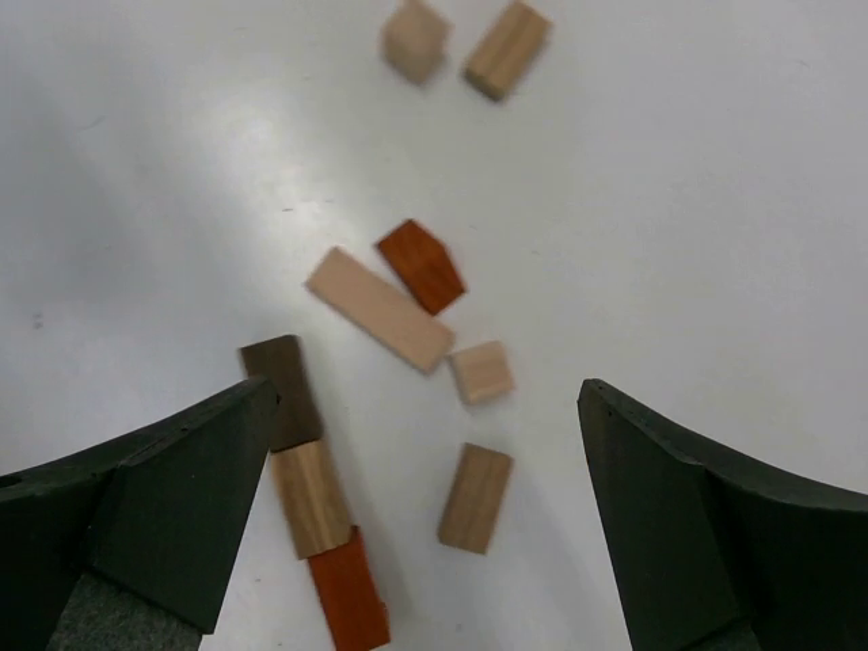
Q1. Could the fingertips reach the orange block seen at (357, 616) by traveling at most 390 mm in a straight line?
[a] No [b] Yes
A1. b

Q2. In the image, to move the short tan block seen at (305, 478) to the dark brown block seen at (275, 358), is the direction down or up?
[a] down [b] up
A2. b

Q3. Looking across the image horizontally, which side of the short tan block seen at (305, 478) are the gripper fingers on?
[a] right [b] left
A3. a

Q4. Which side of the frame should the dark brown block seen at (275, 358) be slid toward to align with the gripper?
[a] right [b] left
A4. a

